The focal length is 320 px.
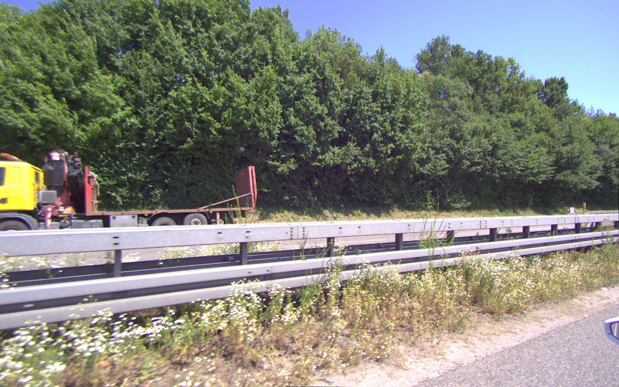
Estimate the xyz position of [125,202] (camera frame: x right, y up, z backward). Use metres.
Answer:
(-8.42, -0.29, -14.32)

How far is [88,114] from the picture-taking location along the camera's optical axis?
2040cm

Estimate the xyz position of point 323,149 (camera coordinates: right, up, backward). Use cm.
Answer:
(108, 393, -2816)

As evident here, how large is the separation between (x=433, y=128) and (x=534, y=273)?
33.8 metres

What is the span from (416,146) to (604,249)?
2662 cm

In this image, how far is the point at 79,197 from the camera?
12270mm

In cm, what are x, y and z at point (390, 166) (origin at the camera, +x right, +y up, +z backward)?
(903, 324, -3637)

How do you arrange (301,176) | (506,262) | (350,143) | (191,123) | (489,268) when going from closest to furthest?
(489,268) → (506,262) → (191,123) → (350,143) → (301,176)

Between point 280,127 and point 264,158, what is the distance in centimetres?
295

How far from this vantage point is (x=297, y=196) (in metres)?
29.2

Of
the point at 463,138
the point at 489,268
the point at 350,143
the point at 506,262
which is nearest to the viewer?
the point at 489,268

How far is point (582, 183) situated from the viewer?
5161 cm

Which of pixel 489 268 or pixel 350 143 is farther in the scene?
pixel 350 143

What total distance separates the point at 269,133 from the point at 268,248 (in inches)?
870

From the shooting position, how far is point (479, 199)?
43.1m

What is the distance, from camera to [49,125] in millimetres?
18889

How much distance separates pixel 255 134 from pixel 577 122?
67295mm

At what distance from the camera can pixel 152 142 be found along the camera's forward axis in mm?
22286

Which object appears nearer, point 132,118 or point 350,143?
point 132,118

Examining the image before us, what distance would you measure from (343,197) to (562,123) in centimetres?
4225

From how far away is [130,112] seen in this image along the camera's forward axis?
21.5 metres

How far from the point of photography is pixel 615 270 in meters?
6.56

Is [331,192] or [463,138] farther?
[463,138]
